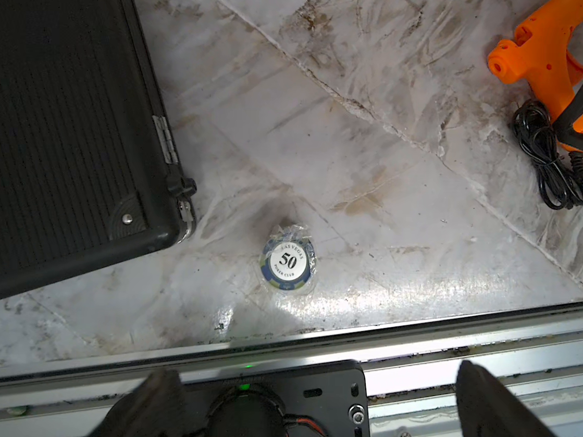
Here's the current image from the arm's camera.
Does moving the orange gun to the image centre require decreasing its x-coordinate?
yes

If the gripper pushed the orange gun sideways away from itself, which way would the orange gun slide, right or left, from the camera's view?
right

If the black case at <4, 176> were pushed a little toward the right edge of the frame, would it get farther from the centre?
no

